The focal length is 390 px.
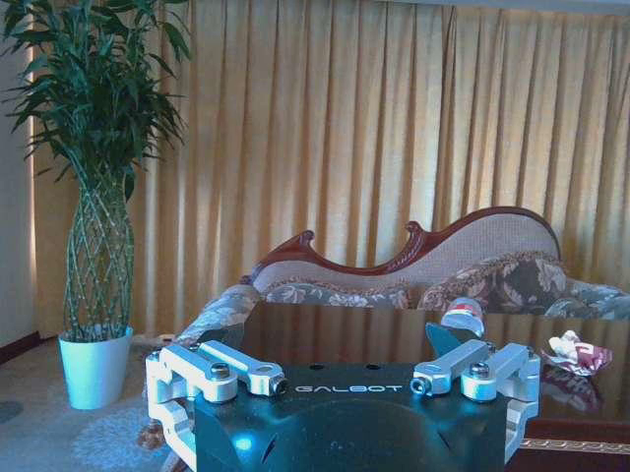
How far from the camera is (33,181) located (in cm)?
248.9

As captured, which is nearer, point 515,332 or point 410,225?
point 515,332

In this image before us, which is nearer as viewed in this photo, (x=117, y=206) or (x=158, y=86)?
(x=117, y=206)

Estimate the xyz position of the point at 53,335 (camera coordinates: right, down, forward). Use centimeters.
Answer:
(-174.2, 63.6, 253.4)

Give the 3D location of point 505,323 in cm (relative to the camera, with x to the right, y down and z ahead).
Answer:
(40.9, 18.1, 83.8)

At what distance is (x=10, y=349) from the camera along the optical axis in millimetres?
2341

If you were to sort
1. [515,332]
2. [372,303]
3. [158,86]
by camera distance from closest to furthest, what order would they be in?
[515,332] < [372,303] < [158,86]

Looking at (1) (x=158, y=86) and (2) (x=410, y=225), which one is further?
(1) (x=158, y=86)

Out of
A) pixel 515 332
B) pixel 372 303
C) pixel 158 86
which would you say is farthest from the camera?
pixel 158 86

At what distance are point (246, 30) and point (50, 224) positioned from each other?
1794mm

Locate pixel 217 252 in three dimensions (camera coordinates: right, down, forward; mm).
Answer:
(-674, 84, 2607)

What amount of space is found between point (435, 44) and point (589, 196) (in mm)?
1454

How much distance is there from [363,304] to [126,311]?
120.4 centimetres

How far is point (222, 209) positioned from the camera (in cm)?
257.3

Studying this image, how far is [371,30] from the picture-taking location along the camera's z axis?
2.483 m

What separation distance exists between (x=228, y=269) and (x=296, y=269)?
0.801 meters

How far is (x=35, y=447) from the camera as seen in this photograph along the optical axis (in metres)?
1.576

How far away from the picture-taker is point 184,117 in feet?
8.223

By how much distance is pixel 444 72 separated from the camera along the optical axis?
2.519 meters

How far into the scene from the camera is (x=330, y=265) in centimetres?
206.2

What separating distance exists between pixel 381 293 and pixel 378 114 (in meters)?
1.265

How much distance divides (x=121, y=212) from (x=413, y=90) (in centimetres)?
190.6

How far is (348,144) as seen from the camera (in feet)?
8.328
